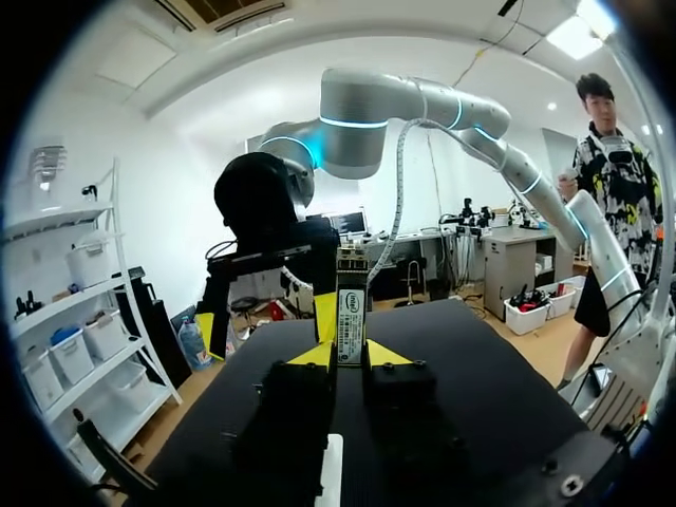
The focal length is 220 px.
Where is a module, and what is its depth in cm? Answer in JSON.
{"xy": [351, 306], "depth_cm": 10.2}
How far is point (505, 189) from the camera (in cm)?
258.9
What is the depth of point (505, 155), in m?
0.398
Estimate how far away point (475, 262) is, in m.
2.241
